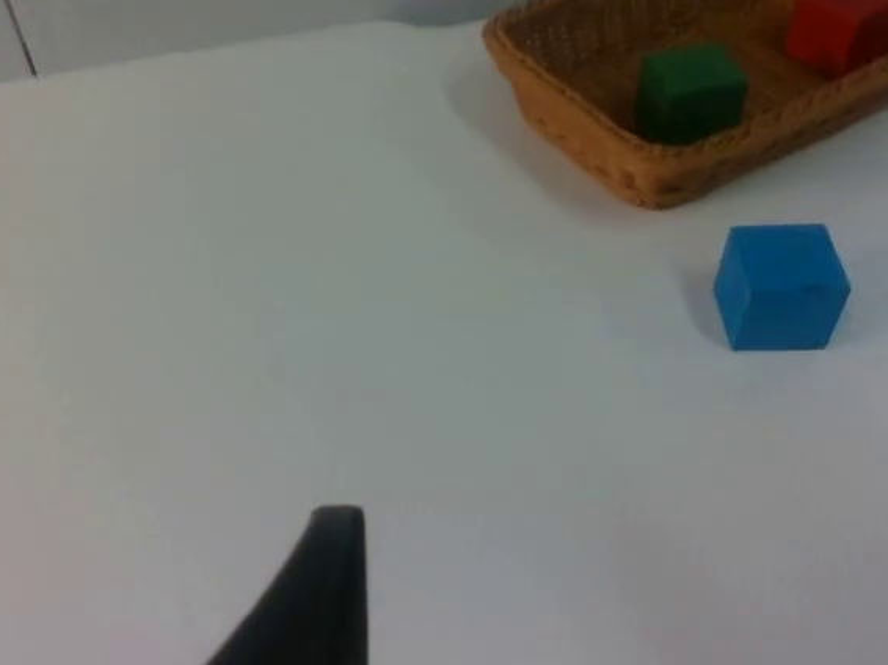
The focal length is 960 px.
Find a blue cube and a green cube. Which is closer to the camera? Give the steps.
Blue cube: at (782, 287), depth ≈ 49.0 cm
Green cube: at (694, 88), depth ≈ 58.7 cm
Depths: 49.0 < 58.7
Closer to the camera: blue cube
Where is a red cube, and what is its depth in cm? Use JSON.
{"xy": [837, 33], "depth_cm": 64.7}
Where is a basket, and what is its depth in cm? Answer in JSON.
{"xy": [568, 49], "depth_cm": 68.1}
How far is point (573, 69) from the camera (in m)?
0.69
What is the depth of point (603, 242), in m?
0.59
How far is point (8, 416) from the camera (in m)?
0.51
